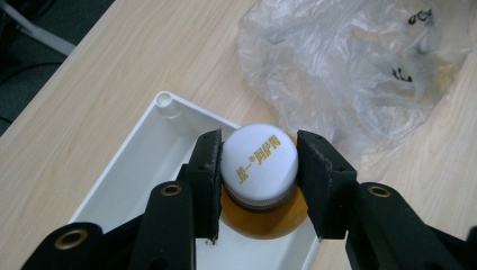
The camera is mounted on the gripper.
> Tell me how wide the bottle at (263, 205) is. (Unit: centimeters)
Around 2.5 centimeters.
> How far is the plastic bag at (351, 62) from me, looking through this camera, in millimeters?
Around 247 millimeters.
